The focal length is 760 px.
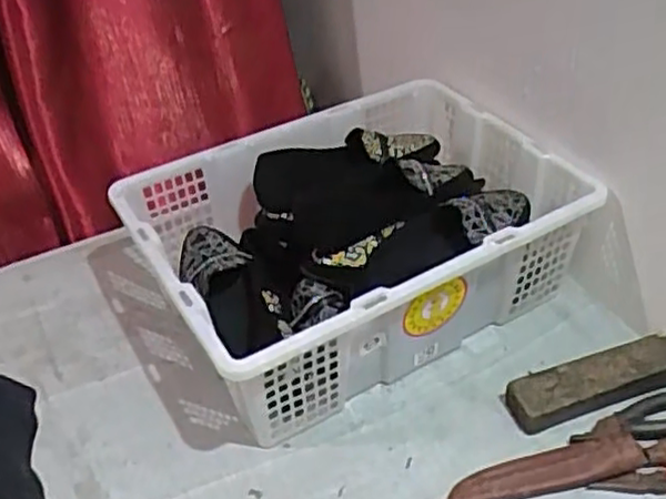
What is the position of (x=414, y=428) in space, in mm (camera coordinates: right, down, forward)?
(89, 193, 818)

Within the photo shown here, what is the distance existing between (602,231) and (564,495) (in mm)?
313

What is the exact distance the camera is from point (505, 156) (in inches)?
39.88

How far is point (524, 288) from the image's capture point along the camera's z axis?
0.907 meters

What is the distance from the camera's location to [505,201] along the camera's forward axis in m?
0.877

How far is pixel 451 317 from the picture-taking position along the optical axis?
852mm

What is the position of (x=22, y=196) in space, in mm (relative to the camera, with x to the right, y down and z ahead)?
(-509, -87, 1267)

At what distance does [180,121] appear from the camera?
134.5 cm

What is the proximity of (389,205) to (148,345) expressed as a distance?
1.123 ft

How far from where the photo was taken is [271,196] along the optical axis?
3.120ft

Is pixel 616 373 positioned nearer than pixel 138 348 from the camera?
Yes

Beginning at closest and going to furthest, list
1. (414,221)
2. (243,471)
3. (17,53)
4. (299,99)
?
(243,471) < (414,221) < (17,53) < (299,99)

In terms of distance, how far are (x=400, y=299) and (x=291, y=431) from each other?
0.194m

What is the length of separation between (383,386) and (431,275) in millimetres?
168

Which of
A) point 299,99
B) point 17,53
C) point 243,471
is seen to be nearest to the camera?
point 243,471

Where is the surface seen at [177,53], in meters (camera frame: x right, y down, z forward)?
(-0.266, -0.335, 1.306)

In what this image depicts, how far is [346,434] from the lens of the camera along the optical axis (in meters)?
0.818

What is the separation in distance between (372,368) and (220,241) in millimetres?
238

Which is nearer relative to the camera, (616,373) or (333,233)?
(616,373)

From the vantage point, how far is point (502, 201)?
880 millimetres

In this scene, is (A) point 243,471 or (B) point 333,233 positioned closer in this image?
(A) point 243,471

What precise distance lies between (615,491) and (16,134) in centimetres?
101.2

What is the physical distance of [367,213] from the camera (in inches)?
36.33
